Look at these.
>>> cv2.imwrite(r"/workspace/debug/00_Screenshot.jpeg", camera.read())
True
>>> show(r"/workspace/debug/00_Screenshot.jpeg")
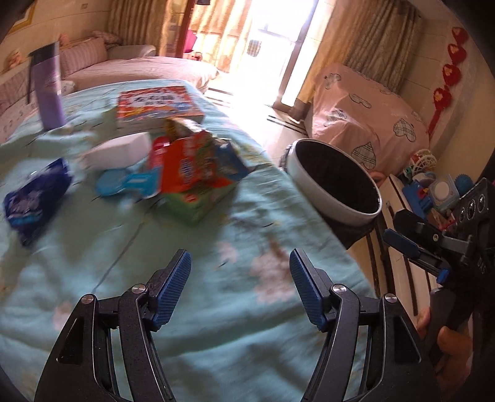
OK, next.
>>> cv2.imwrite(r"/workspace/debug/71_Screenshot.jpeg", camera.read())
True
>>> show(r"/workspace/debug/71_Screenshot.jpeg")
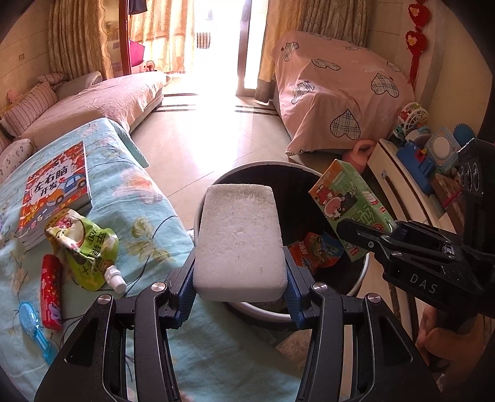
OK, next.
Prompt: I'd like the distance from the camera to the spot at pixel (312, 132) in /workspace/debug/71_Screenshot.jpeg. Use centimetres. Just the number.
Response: 93.9

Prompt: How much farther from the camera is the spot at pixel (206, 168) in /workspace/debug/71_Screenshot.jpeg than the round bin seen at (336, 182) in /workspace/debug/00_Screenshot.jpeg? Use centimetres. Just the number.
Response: 65.1

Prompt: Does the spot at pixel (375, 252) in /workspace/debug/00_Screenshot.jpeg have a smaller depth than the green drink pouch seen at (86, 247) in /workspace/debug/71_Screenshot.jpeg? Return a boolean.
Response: False

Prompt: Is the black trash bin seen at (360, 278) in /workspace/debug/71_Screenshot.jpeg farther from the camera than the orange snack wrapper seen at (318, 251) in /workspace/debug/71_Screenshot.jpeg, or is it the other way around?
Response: orange snack wrapper

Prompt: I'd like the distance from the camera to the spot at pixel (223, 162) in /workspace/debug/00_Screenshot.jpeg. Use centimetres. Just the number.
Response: 19.0

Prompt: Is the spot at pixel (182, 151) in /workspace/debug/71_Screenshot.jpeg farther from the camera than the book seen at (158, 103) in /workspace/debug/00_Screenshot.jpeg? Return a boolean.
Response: True

